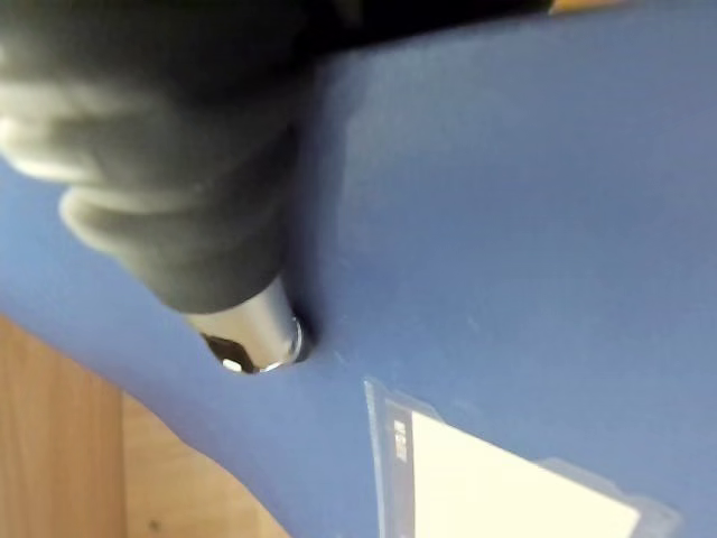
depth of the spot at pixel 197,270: 6.1 cm
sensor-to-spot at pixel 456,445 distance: 8.5 cm
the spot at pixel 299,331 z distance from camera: 8.9 cm
